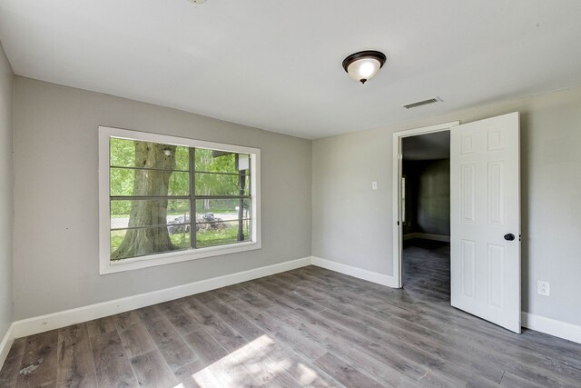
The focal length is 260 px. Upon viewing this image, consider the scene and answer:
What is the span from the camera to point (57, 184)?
8.41 feet

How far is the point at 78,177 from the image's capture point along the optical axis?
2.66m

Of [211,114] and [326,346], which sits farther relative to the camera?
[211,114]

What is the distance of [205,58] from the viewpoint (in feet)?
6.72

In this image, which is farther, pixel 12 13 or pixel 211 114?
pixel 211 114

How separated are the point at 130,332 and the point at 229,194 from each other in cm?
206

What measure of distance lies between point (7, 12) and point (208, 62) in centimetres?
117

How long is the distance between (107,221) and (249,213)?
6.34ft

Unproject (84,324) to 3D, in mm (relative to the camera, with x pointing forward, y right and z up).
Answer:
(2613, -2086, -1326)

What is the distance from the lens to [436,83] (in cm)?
243

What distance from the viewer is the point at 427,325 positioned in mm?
2662

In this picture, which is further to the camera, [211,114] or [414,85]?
[211,114]

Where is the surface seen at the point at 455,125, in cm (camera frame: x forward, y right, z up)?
(320, 205, 85)

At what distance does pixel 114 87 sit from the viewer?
8.61ft

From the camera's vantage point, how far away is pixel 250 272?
4039 mm

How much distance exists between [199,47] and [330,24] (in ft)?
3.17

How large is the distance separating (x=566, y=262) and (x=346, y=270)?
2633 mm

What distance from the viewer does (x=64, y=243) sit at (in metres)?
2.59

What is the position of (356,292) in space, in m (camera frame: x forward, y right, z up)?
(3.58, 0.91, -1.36)

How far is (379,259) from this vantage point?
3.96 metres

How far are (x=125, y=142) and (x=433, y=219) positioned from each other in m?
7.84

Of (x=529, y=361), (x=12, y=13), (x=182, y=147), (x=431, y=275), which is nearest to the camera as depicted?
(x=12, y=13)

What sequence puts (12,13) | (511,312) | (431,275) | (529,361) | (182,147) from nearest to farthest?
(12,13), (529,361), (511,312), (182,147), (431,275)
